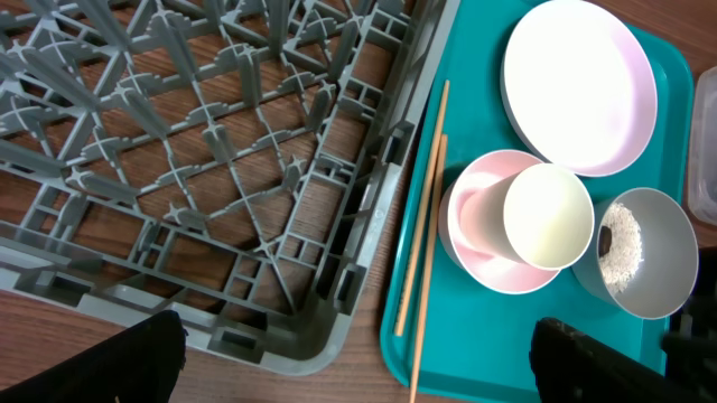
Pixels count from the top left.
Question: In a list sorted by decreasing x-coordinate, would an object exactly at the image centre come before or after the small cup @ column 527, row 218?
(A) before (B) after
Answer: B

Question: Facing the same way as the lens, would the round plate @ column 578, row 90 be off to your left or right?
(A) left (B) right
Answer: B

Question: Gripper shoves the small cup @ column 527, row 218 sideways, camera view: which way does it go, right or left?
(A) right (B) left
Answer: A

Question: If the teal tray @ column 482, row 320 were pushed sideways toward the image's nearest edge, would it go right or left?
(A) left (B) right
Answer: B

Question: To get the round plate @ column 578, row 90 out of the picture by the shortest sideways route, do I slide it right or left?
(A) left (B) right
Answer: B

